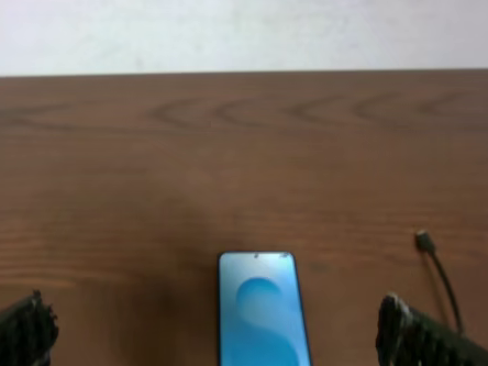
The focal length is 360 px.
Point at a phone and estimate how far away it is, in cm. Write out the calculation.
Location: (264, 348)
Edges: (220, 322), (304, 321)
Span in pixels = sqrt((304 - 220)**2 + (322 - 321)**2) = 84 px
Real span ~ 7.3 cm
Depth = focal length * real span / span in pixels = 360 * 7.3 / 84 = 31.3 cm
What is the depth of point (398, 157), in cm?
45.7
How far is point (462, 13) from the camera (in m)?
0.528
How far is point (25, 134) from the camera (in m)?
0.459
